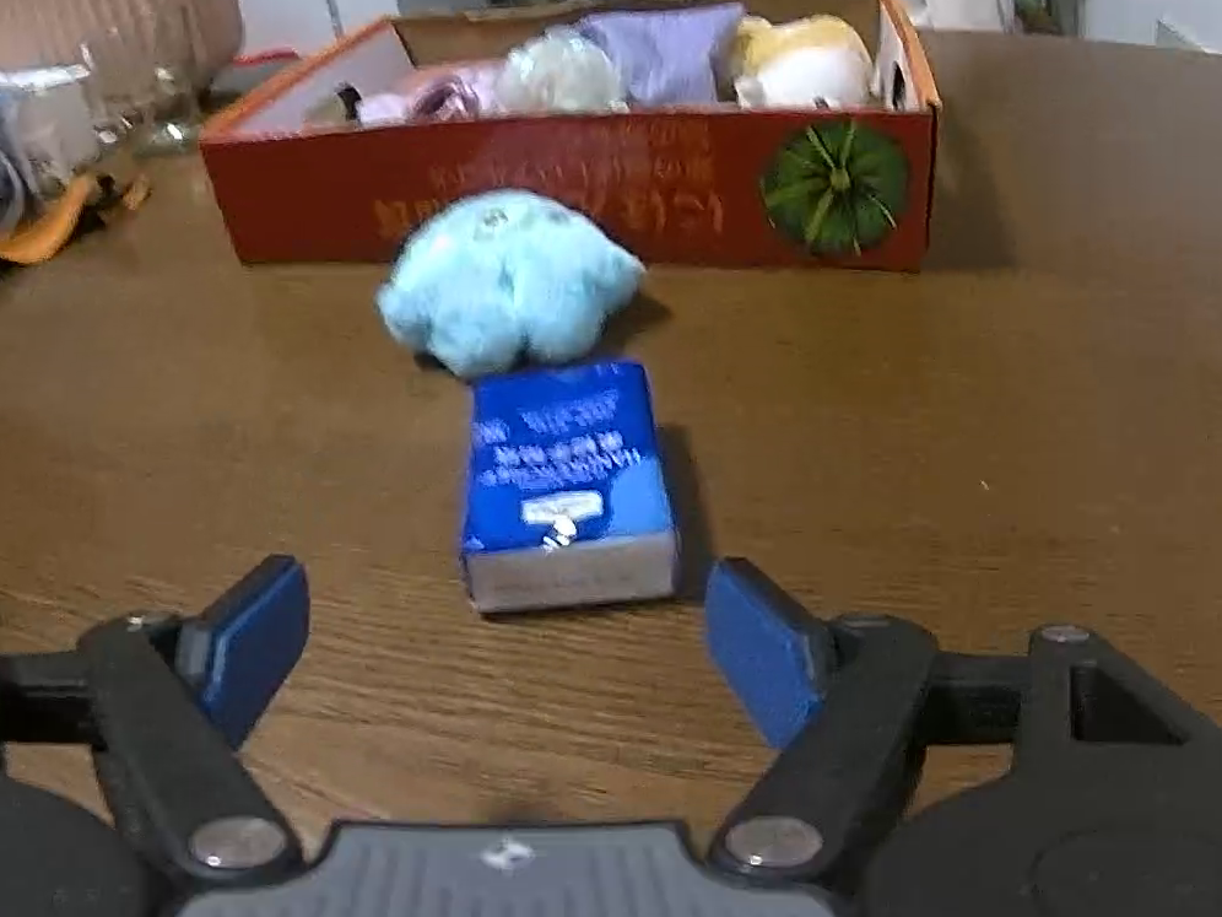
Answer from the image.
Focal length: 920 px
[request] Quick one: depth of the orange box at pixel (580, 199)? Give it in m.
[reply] Approx. 0.369 m.
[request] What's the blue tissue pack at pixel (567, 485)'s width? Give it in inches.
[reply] Approx. 2.1 in.
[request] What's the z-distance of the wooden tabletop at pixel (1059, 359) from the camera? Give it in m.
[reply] Approx. 0.284 m.
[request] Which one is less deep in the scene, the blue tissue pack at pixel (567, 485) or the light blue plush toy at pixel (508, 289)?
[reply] The blue tissue pack.
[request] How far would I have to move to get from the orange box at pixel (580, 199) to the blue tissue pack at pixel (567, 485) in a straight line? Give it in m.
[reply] Approx. 0.165 m.
